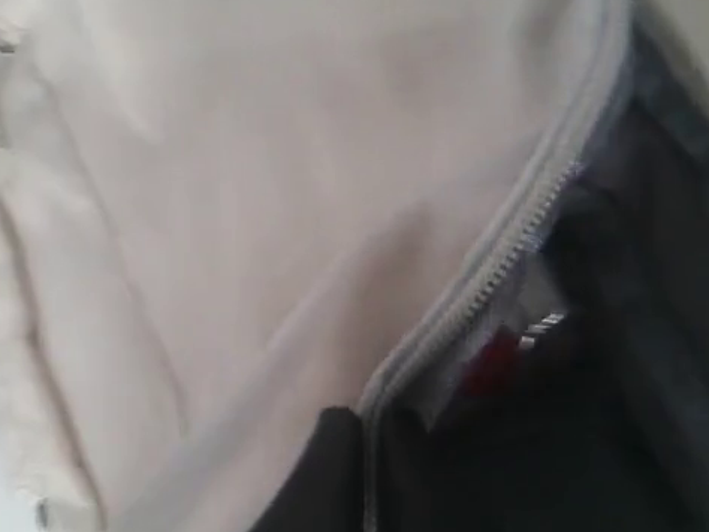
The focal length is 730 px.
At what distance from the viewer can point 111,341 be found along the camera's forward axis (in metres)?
0.306

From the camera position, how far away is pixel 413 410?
11.5 centimetres

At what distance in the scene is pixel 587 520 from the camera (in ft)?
0.583

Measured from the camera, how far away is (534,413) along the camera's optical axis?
0.188 meters

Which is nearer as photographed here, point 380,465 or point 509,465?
point 380,465

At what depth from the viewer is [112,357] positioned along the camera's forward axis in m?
0.306

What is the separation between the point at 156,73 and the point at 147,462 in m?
0.151

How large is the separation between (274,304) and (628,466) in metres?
0.120

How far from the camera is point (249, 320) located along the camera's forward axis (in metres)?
0.255

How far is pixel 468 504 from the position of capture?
87 mm

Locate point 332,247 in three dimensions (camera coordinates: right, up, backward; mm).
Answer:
(-7, 6, -230)

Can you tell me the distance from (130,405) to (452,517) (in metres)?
0.242

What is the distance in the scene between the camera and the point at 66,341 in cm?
32.4

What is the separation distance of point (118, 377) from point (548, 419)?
0.188 m

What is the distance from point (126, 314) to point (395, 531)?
0.236 meters

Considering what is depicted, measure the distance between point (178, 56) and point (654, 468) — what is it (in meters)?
0.205

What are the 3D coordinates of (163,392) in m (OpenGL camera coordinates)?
(-0.075, -0.050, -0.290)

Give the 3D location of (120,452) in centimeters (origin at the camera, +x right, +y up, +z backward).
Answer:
(-9.7, -7.7, -30.6)

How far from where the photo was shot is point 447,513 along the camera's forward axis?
8.4cm
